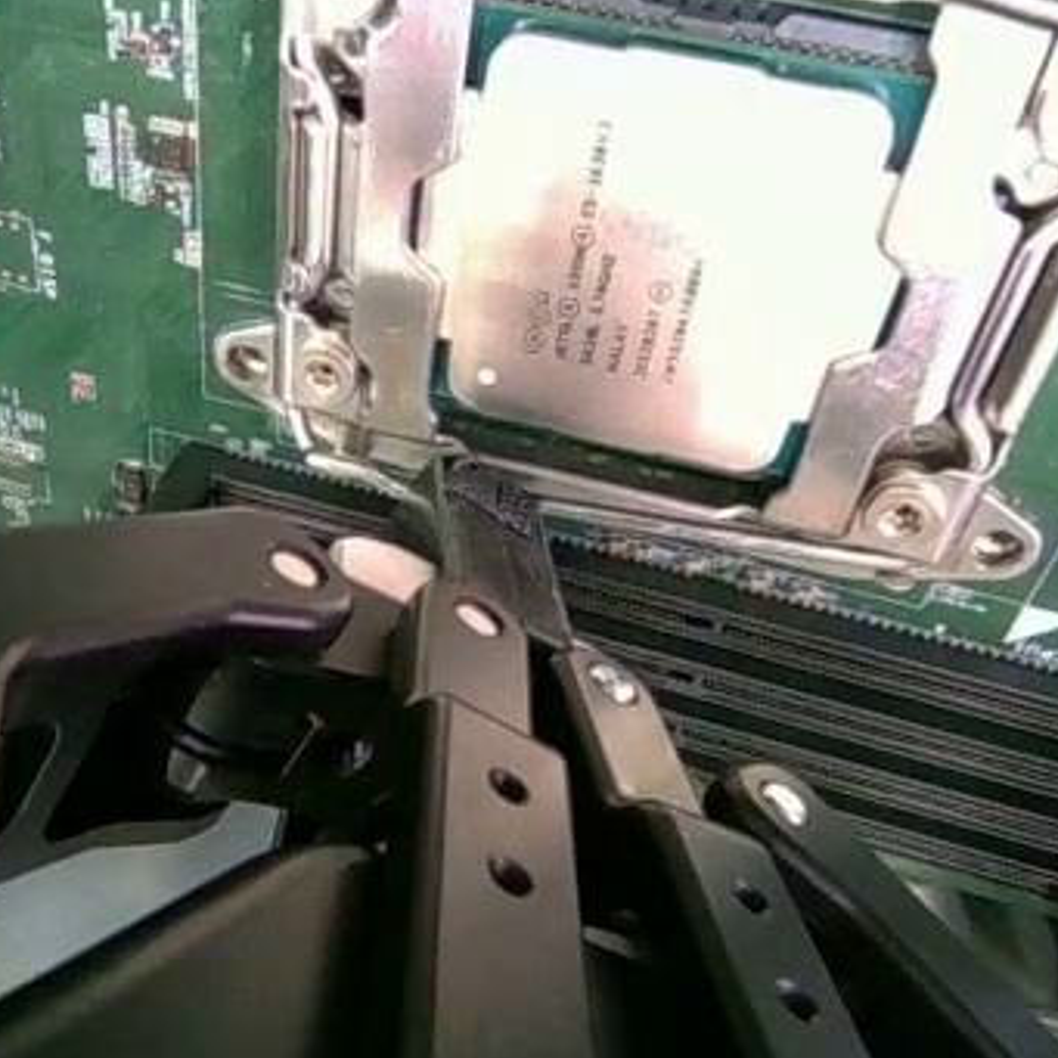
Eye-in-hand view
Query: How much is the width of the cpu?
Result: Roughly 46 millimeters.
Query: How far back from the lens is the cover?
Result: Roughly 116 millimeters.
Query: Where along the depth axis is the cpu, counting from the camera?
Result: Roughly 125 millimeters.
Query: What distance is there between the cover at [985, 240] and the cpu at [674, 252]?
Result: Roughly 29 millimeters.
